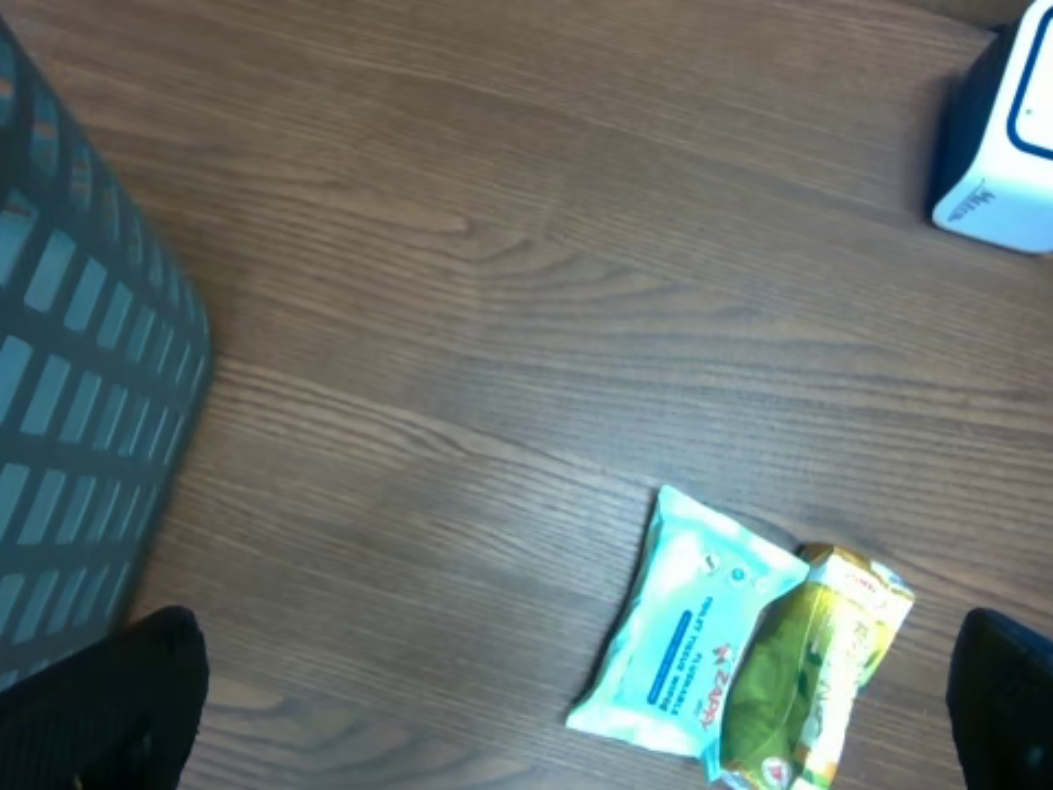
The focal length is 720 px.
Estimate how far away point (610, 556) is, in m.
0.396
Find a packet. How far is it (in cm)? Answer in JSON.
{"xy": [711, 573], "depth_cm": 37.3}
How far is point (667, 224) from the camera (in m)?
0.442
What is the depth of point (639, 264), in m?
0.434
